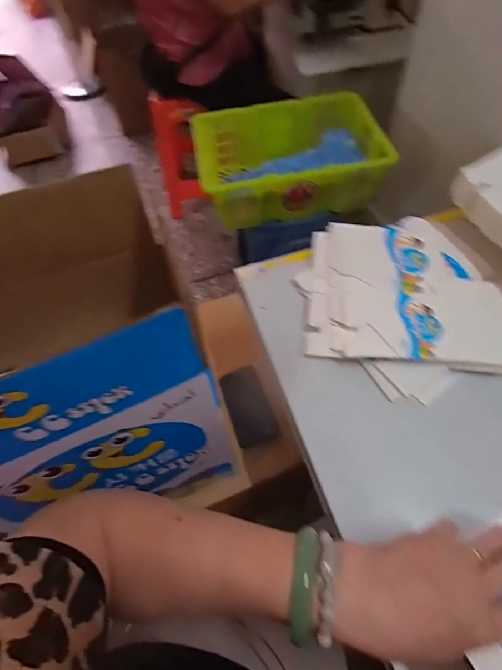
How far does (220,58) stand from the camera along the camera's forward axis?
119.5 centimetres

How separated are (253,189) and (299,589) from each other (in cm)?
80.4

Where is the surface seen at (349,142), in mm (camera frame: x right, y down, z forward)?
(279, -547, 1061)

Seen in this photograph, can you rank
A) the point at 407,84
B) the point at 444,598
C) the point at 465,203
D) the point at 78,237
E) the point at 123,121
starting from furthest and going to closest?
the point at 123,121 > the point at 407,84 > the point at 465,203 > the point at 78,237 > the point at 444,598

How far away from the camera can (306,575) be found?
26.5 cm

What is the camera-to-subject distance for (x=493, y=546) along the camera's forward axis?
308 mm

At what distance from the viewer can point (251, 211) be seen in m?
0.926

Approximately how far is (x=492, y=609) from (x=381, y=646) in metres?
0.087

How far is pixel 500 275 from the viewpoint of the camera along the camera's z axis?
563 millimetres

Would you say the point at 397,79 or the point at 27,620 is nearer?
the point at 27,620

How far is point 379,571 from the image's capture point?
0.901 ft

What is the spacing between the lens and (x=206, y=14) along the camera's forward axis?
1.069 metres

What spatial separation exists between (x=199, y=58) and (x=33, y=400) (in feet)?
4.306

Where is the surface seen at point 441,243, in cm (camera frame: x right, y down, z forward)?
(30.5, -14.7, 59.6)

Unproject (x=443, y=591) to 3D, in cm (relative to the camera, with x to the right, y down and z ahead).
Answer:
(13.8, 18.4, 26.8)

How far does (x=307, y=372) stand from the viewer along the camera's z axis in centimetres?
59.3

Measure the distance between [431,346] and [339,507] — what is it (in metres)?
0.276

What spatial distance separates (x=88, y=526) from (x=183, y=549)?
0.078 m

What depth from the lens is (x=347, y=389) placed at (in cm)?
57.8

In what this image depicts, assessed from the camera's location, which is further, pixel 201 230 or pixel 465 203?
pixel 201 230

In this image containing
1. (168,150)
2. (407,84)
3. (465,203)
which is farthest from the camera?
(168,150)

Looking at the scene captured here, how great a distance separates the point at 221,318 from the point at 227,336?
0.040m

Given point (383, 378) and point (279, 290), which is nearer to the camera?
point (383, 378)
